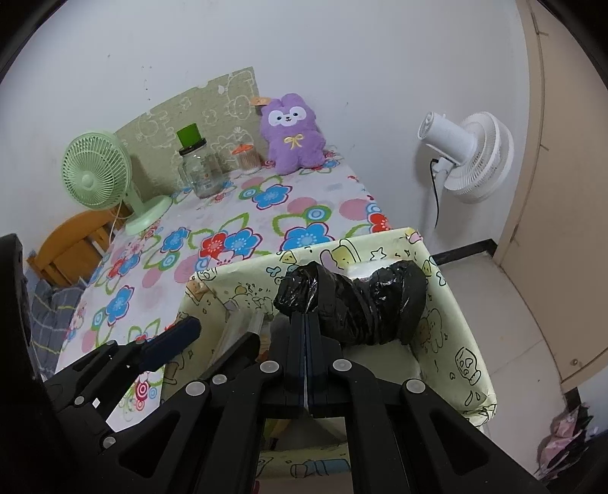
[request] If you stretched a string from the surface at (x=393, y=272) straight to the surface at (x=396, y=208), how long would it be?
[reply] I'd say 747 millimeters.
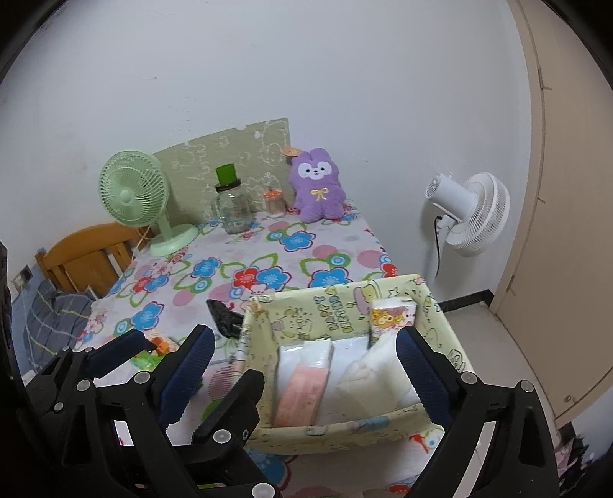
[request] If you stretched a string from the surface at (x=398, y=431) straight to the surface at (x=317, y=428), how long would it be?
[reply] I'd say 72 millimeters.
